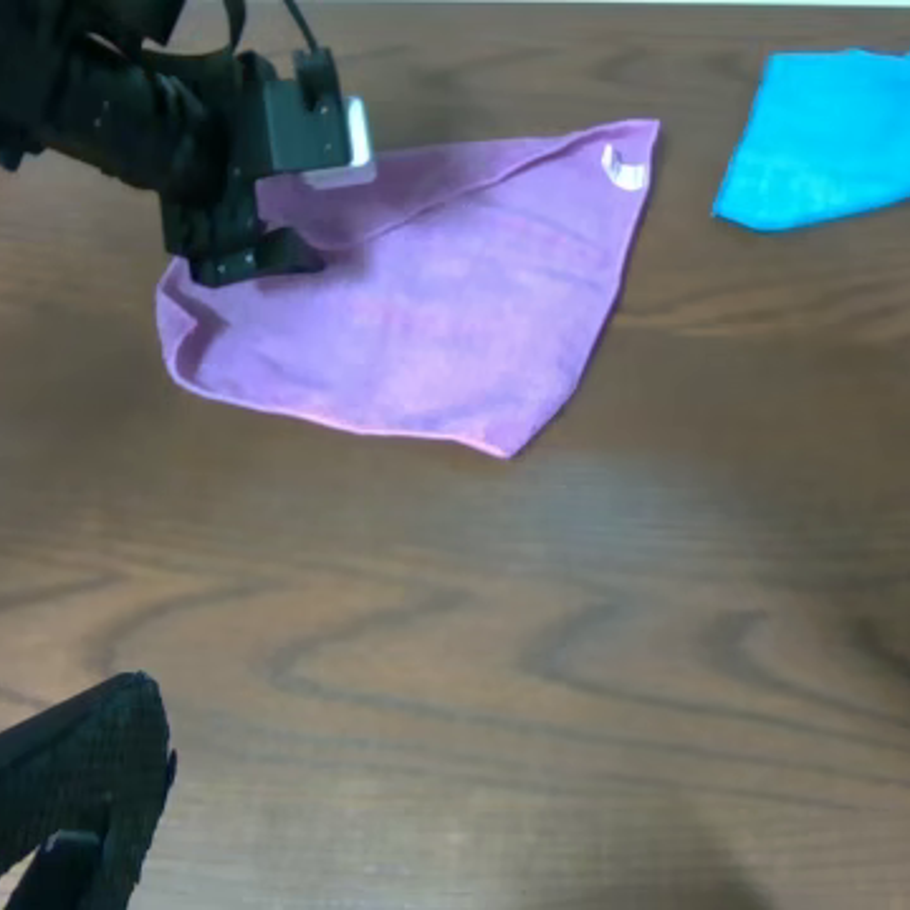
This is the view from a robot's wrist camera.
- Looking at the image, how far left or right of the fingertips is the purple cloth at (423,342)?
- Lining my fingers up with the purple cloth at (423,342) takes a sideways move of 8.9 centimetres left.
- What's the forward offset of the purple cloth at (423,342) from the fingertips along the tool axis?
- The forward offset of the purple cloth at (423,342) from the gripper's fingertips along the approach axis is 42.9 centimetres.
